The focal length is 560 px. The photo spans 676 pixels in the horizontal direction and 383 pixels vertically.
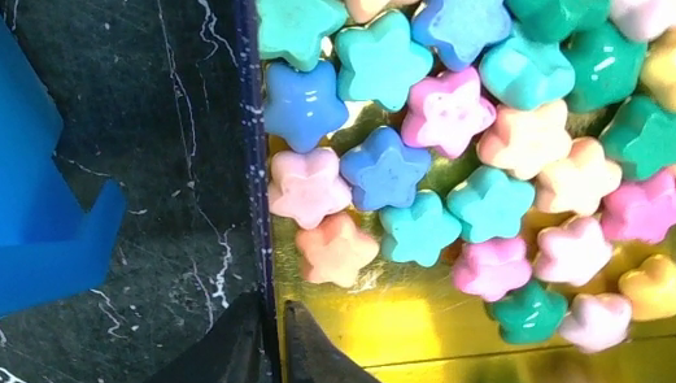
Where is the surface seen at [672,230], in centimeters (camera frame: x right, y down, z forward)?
(10.7, 1.3, 19.1)

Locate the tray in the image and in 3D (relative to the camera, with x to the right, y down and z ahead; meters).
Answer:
(517, 369), at (0.063, 0.063, 0.201)

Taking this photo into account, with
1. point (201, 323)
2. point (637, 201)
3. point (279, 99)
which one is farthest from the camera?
point (201, 323)

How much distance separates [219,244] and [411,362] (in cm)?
8.1

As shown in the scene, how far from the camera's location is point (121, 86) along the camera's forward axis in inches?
5.76

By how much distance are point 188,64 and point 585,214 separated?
0.121 metres

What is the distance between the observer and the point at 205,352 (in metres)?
0.098

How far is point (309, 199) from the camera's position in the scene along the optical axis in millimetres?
150

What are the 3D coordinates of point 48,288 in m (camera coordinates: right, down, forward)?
(-0.055, 0.018, 0.101)

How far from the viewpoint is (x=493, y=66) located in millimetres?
143

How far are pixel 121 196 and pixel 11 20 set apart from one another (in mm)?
51

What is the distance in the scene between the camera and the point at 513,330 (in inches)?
7.40

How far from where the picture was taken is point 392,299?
187mm

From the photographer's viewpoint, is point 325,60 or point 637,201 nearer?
point 325,60

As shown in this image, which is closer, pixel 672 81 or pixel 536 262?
pixel 672 81

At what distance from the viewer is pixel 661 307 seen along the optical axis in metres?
0.192

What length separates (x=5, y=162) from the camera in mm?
108

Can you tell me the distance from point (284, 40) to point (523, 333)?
123 millimetres
